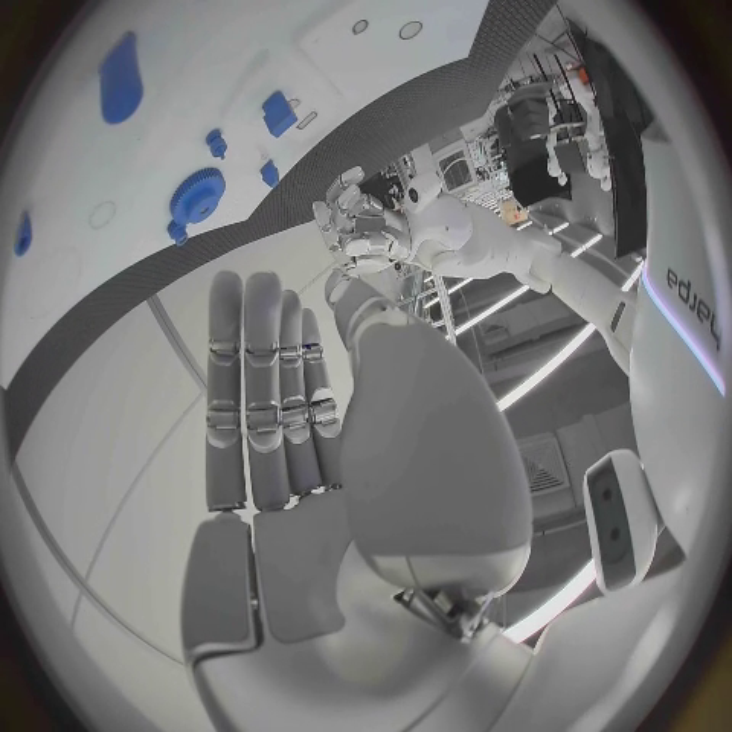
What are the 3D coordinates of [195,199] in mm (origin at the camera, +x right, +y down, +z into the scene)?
(-161, -134, 141)

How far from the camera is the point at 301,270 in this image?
1.202m

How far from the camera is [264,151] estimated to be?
0.165 meters

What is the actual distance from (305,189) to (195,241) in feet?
0.799

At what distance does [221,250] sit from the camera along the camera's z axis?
1.165ft

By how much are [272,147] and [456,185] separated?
2.492 meters

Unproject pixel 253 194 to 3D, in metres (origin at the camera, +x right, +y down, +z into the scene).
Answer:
(-0.159, -0.212, 0.250)

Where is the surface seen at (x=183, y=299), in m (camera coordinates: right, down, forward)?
(-0.801, -0.248, 0.728)

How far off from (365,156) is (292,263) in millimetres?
908

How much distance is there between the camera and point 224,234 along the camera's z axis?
301 mm

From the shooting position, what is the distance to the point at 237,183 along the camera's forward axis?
0.195 m

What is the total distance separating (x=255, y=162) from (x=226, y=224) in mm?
134

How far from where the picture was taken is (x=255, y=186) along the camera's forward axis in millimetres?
232

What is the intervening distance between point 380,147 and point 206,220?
365 millimetres

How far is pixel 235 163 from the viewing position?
0.158 meters

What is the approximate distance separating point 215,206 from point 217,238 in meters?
0.163

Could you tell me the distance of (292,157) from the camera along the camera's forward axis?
0.740ft

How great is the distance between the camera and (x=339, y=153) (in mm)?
296
